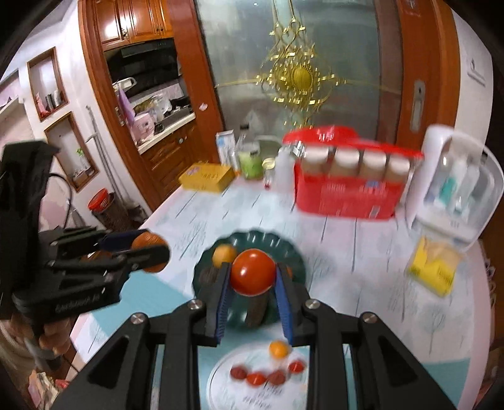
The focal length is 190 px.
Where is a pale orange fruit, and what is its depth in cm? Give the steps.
Position in the image: (222, 254)
Edge pixels: (212, 260), (235, 249)
Size in pixels = √((235 − 212)² + (260 − 249)²) = 25 px
True size ≈ 5.6 cm
Depth = focal length × true size ÷ size in pixels = 190 × 5.6 ÷ 25 = 42.6 cm
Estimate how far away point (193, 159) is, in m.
1.69
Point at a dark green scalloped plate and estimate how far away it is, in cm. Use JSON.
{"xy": [296, 252], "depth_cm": 40.1}
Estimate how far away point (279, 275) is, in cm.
10.5
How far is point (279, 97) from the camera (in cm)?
51.4
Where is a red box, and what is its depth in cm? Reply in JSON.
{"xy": [345, 196], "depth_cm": 40.8}
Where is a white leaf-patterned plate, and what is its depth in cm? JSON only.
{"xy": [220, 375], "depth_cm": 25.9}
